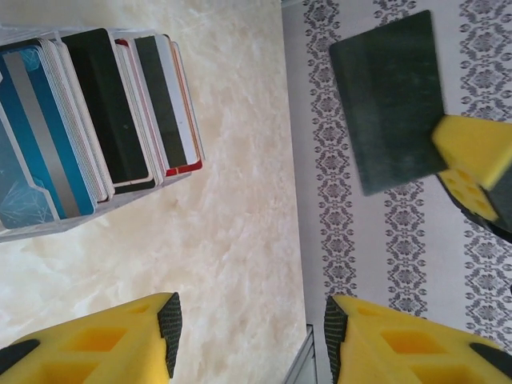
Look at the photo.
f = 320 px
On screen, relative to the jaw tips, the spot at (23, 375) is lower.
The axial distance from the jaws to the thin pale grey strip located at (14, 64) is 4in.
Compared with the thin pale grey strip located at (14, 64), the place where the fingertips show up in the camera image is lower.
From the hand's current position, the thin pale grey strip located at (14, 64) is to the left.
